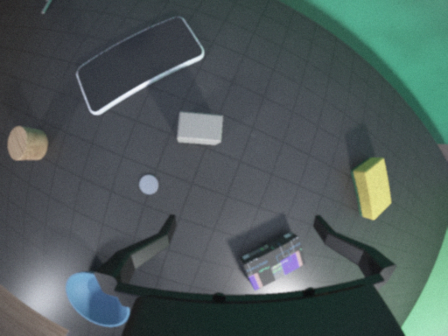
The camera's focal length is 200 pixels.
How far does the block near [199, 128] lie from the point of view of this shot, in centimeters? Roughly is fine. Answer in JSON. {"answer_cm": 19}
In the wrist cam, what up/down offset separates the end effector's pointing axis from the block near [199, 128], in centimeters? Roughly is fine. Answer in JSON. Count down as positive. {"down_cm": -5}
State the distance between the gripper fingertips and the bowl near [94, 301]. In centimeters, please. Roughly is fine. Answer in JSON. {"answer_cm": 27}
